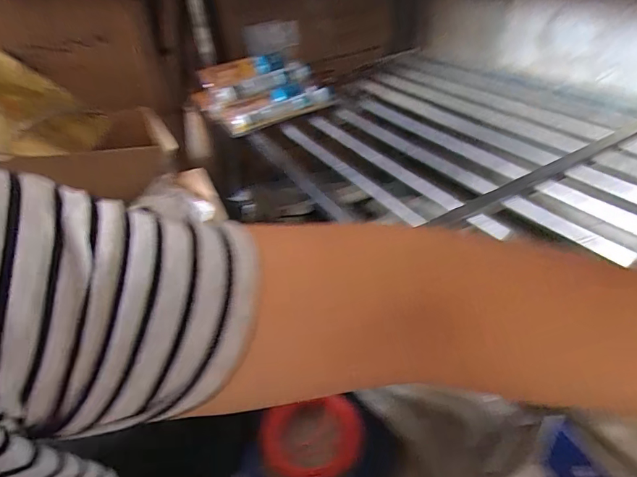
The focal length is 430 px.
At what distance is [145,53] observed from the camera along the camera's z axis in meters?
0.92

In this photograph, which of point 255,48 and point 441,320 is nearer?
point 441,320

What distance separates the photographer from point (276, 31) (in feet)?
3.51

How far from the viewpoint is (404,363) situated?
20.7 cm

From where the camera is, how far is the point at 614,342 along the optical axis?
0.19 meters

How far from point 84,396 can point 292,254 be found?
10.0 cm

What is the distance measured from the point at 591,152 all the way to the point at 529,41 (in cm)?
56.5

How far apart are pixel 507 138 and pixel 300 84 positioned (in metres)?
0.47

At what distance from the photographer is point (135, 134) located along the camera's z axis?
88.9cm

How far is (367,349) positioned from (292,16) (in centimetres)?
107.9

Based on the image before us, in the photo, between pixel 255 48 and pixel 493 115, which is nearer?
pixel 493 115

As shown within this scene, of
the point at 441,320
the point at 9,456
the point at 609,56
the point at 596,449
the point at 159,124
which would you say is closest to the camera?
the point at 9,456

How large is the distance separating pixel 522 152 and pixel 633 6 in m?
0.42

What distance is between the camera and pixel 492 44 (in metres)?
1.32

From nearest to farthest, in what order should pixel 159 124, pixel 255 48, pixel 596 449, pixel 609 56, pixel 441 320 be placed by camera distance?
1. pixel 441 320
2. pixel 596 449
3. pixel 159 124
4. pixel 609 56
5. pixel 255 48

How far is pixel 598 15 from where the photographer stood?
0.96 meters

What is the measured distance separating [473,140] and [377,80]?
36.9 cm

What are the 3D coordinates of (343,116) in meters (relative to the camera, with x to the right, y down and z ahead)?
(0.057, -0.276, 0.972)

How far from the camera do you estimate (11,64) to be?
790mm

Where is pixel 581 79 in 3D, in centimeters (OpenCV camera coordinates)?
(62.2, -37.7, 101.4)

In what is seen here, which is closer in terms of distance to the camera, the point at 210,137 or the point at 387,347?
the point at 387,347

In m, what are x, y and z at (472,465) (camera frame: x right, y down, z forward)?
(0.230, 0.340, 0.642)

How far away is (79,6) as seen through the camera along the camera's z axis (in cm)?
85.7
